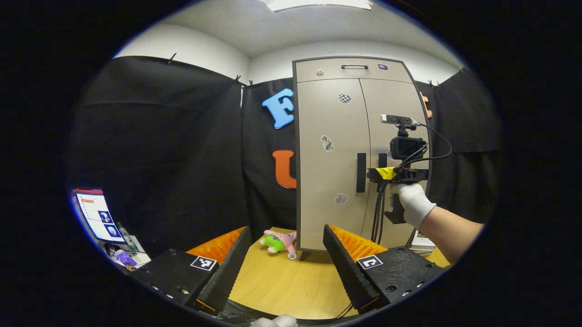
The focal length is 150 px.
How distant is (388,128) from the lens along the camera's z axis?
14.18 inches

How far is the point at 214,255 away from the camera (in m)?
0.078

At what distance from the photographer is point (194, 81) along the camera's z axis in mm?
658

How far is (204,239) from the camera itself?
735 millimetres

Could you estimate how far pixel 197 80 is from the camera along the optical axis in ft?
2.210

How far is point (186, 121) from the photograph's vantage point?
0.683m

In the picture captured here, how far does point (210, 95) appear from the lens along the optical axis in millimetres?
785

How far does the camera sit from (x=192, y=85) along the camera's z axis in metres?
0.656

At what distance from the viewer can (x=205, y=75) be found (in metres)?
0.710
